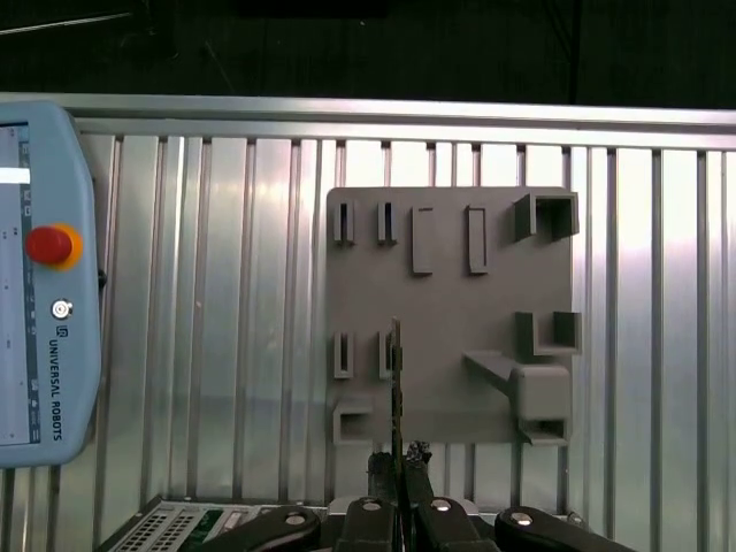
Operator: What is the depth value of the spot at pixel [129, 74]?
Robot: 120.2 centimeters
Operator: Depth of the spot at pixel [415, 355] from the viewer?
Robot: 38.4 centimeters
Operator: What distance is there between the spot at pixel [129, 74] and the spot at pixel [280, 477]?
Robot: 122.5 centimeters
